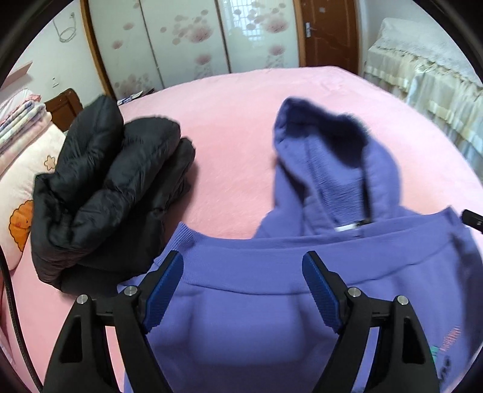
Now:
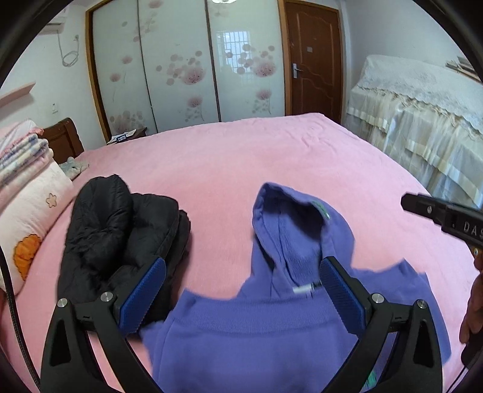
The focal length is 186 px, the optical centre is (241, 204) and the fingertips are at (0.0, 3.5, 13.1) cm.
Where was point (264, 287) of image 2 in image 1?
[293, 222]
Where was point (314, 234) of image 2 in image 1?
[352, 162]
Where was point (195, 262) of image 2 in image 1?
[198, 198]
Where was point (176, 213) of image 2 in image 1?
[175, 132]
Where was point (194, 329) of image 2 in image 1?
[193, 284]
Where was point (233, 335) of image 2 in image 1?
[244, 293]
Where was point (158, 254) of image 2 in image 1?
[144, 171]
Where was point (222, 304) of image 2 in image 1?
[232, 250]
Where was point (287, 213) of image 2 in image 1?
[316, 135]
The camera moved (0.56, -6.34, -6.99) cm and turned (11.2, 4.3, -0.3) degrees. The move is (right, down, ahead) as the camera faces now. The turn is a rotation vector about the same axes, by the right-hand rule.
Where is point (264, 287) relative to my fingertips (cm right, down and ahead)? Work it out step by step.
In image 1: (293, 222)
Lens distortion: too large to triangulate
Depth by eye ≈ 24.5 cm
Right of the camera ≈ 3.4 cm
Down from the camera ≈ 11.9 cm
Offset = (right, down, depth) - fingertips = (3.4, 11.9, 24.5) - (0.0, 3.5, 13.1) = (3.4, 8.4, 11.4) cm
Would the fingertips close on that exact spot? no
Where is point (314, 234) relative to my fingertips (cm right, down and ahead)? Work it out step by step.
In image 1: (352, 162)
Lens distortion: too large to triangulate
Depth by eye ≈ 29.6 cm
Right of the camera ≈ 12.5 cm
Down from the camera ≈ 5.2 cm
Offset = (right, down, depth) - fingertips = (12.5, 5.2, 29.6) - (0.0, 3.5, 13.1) = (12.5, 1.7, 16.5) cm
Would the fingertips close on that exact spot? no
